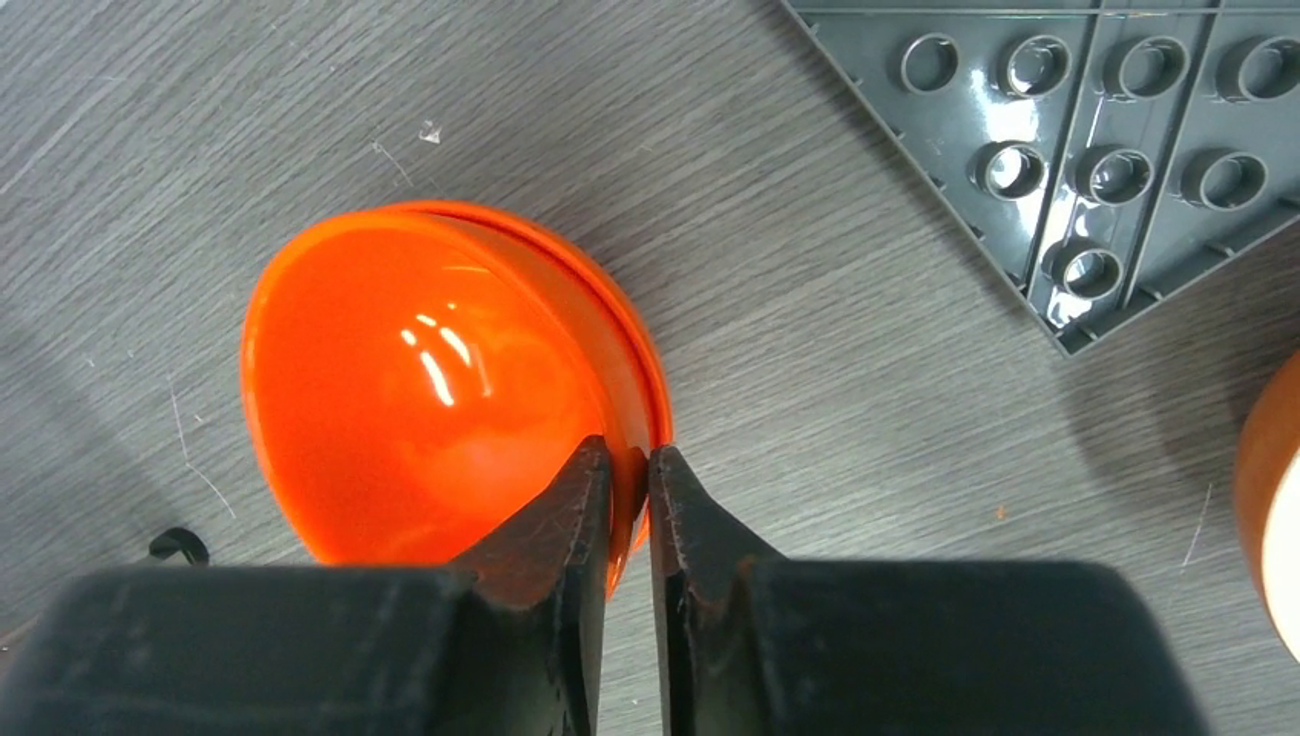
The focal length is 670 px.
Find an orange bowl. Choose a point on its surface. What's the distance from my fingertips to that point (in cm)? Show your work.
Where the fingertips would meet: pixel (628, 457), depth: about 14.9 cm
Orange bowl: pixel (448, 348), depth: about 17.2 cm
Ahead = object depth - fingertip depth = 17.2 - 14.9 = 2.3 cm
Right of the fingertips: about -4.7 cm
Down from the fingertips: about -2.5 cm
Distance = sqrt(ahead^2 + right^2 + down^2) = sqrt(2.3^2 + (-4.7)^2 + (-2.5)^2) = 5.8 cm
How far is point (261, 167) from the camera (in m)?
0.218
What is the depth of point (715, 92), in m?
0.184
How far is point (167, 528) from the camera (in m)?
0.281
